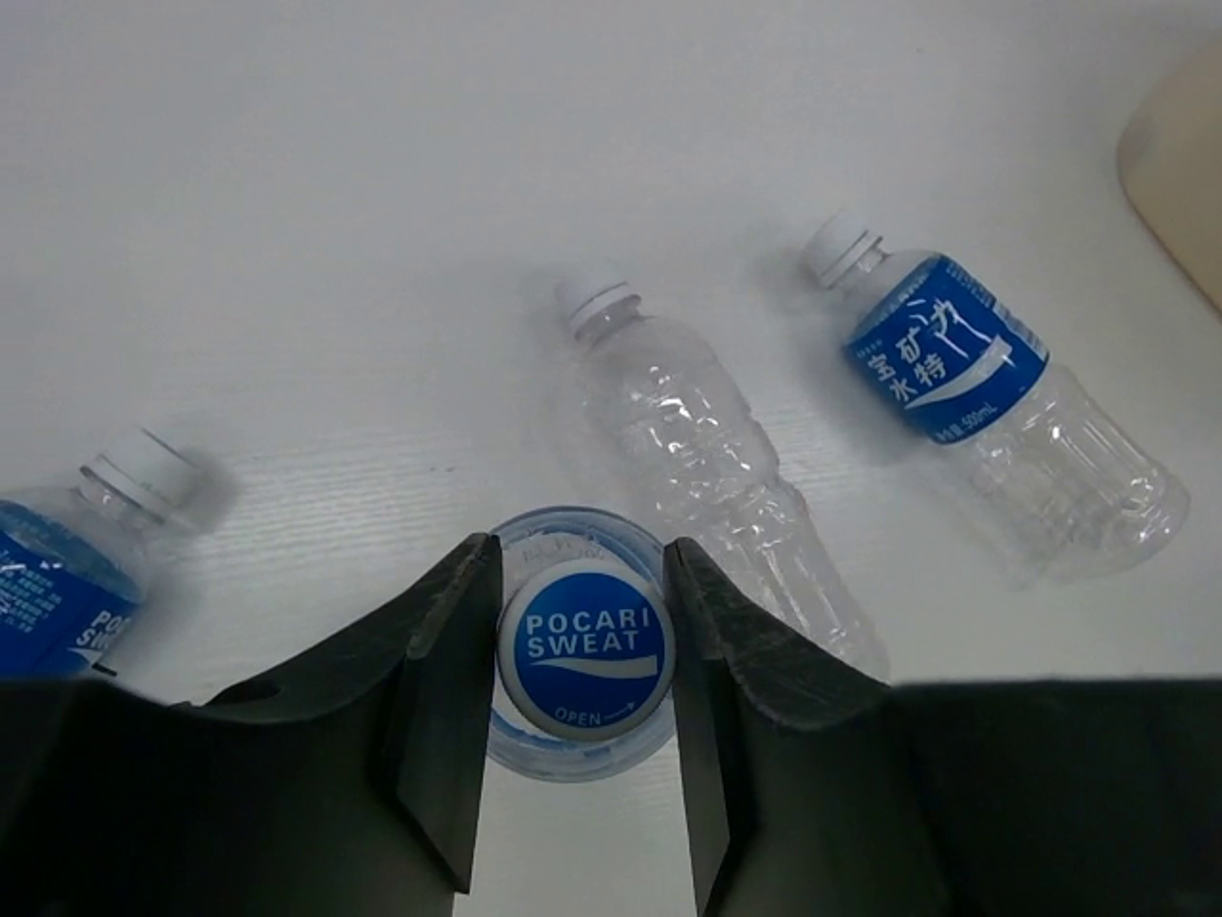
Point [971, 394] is 5.3 cm above the table.
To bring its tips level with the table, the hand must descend 17.7 cm.
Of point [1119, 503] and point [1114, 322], point [1114, 322] is lower.
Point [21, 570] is 6.4 cm above the table.
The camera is 32.5 cm above the table.
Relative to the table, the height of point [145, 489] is 4.3 cm.
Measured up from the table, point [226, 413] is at 0.0 cm.
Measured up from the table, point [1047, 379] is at 6.0 cm.
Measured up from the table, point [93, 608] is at 5.2 cm.
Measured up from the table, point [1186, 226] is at 2.2 cm.
